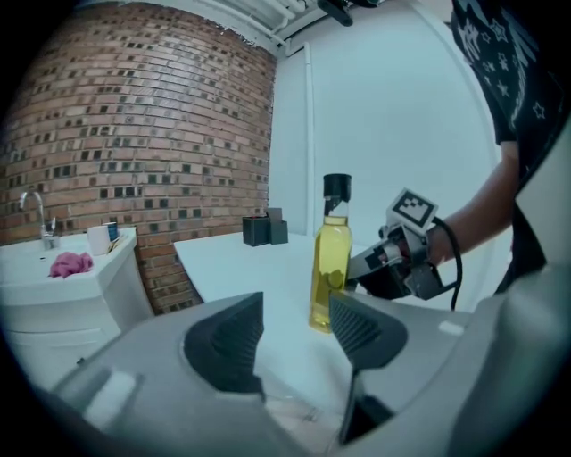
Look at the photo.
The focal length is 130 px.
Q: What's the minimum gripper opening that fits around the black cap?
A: 2.6 cm
